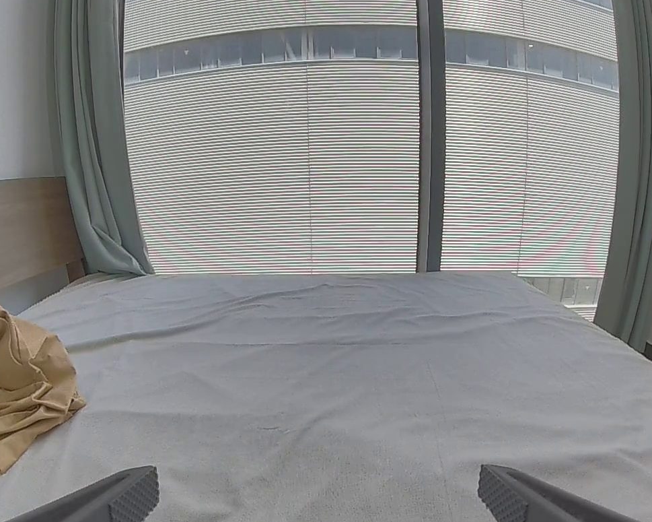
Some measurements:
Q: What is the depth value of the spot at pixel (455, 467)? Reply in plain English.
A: The distance between the lens and the spot at pixel (455, 467) is 0.40 meters.
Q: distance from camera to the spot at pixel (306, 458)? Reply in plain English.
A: Relative to the camera, the spot at pixel (306, 458) sits at a depth of 0.44 meters.
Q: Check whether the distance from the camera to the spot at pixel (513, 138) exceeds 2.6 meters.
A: nope
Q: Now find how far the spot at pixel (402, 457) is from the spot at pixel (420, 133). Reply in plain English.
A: The 3D distance between the spot at pixel (420, 133) and the spot at pixel (402, 457) comes to 1.36 meters.
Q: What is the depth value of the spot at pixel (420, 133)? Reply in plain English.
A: The spot at pixel (420, 133) lies at roughly 1.46 meters from the camera.
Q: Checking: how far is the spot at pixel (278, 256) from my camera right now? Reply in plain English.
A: The camera is separated from the spot at pixel (278, 256) by 1.58 meters.
